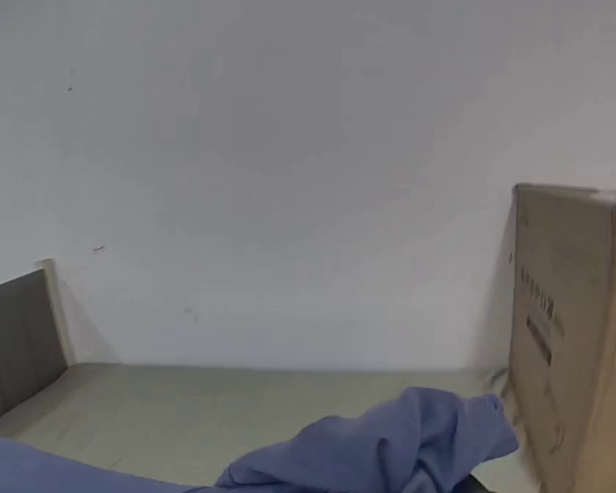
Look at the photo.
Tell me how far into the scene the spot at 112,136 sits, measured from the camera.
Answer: 122.5 cm
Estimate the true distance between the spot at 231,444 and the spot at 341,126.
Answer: 80.5 cm
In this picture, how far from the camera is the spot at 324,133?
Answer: 106.5 cm
